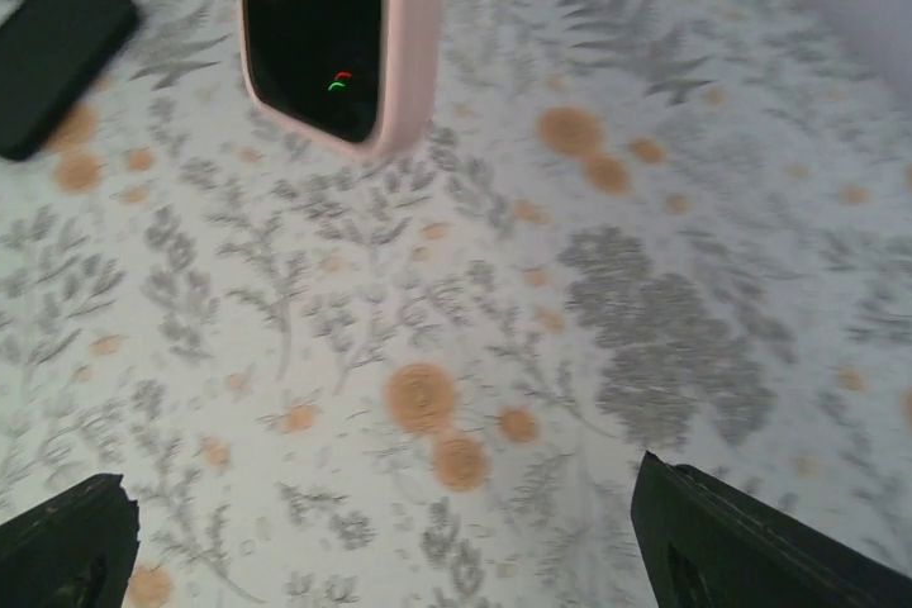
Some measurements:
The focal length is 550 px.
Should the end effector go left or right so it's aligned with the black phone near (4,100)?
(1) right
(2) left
2
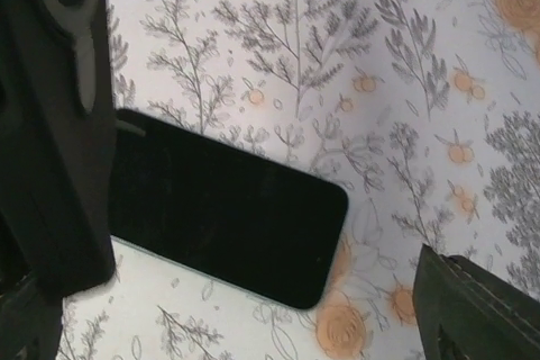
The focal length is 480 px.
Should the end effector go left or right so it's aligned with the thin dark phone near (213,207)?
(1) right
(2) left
2
